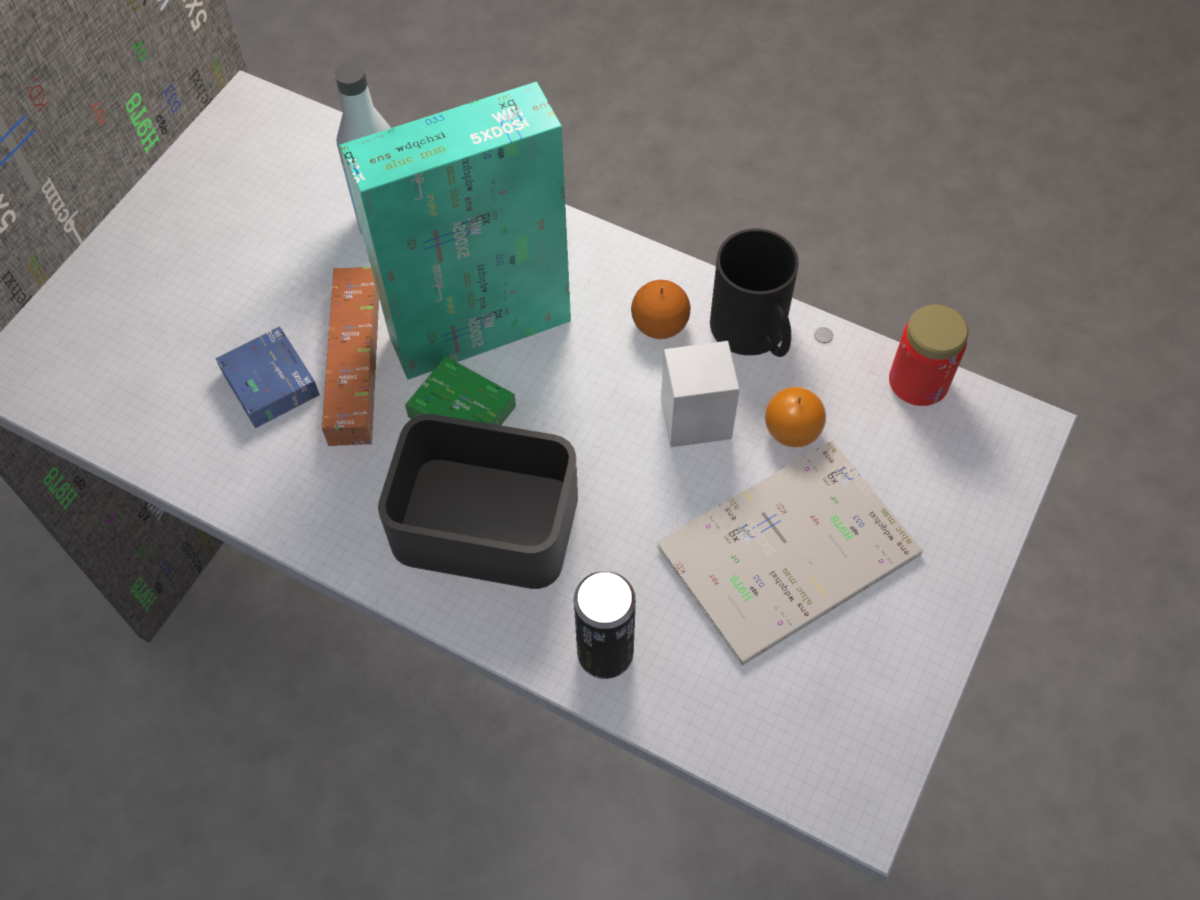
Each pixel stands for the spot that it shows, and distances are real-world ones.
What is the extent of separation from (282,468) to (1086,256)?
1.609 metres

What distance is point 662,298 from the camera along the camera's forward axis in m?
1.360

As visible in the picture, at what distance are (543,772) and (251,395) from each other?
2.653 ft

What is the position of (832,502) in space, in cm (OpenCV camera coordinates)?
(23.0, 5.2, 129.4)

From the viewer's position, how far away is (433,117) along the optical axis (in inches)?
45.73

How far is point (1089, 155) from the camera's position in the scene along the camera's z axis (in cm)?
246.0

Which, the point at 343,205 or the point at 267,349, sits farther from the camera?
the point at 343,205

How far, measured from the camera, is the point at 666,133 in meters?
2.495

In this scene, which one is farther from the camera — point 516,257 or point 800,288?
point 800,288

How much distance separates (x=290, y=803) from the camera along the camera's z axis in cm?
187.3

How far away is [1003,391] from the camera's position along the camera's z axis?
1.368 m

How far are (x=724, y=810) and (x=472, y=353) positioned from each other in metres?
0.838

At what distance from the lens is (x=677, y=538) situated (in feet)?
4.187

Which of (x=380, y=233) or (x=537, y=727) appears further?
(x=537, y=727)

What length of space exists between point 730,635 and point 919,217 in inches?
54.64

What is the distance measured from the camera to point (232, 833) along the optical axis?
1.853m

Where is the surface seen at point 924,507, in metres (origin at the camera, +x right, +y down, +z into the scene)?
(0.323, 0.057, 1.302)
